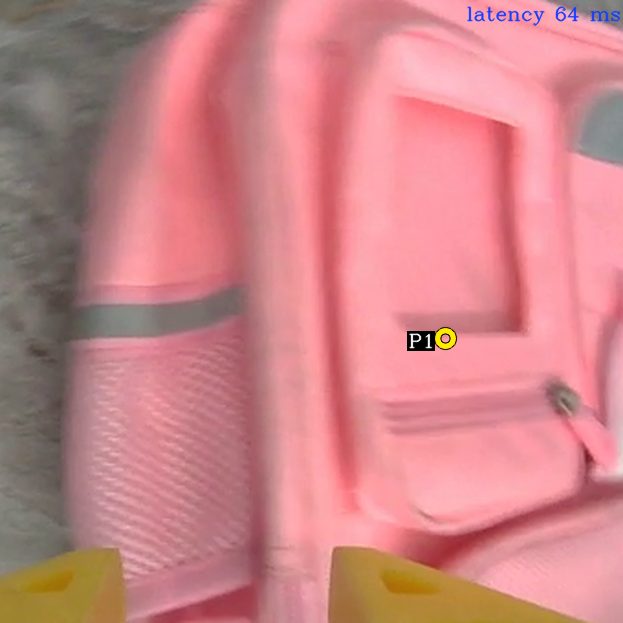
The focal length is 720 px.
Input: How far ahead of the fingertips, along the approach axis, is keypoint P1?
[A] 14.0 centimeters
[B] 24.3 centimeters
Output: A
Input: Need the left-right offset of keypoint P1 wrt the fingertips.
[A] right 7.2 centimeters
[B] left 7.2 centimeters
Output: A
